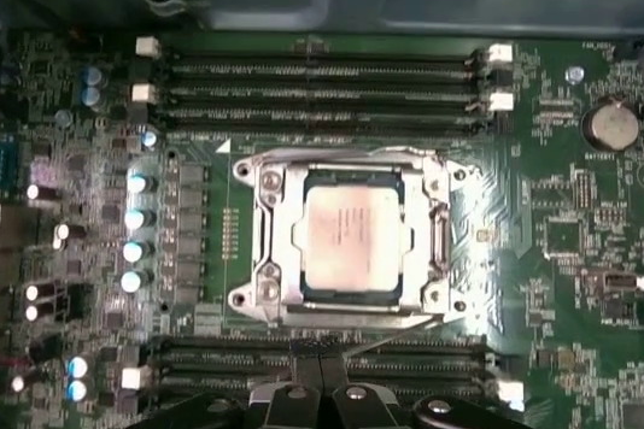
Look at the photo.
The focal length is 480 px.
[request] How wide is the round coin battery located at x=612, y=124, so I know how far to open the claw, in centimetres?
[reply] About 2 cm across.
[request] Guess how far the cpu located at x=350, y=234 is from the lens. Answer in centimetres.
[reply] 20 cm or so.
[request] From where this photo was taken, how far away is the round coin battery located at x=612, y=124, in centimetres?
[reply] The round coin battery located at x=612, y=124 sits about 20 cm away.
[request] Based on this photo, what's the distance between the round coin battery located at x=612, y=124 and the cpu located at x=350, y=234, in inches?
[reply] Roughly 5 in in a straight line.
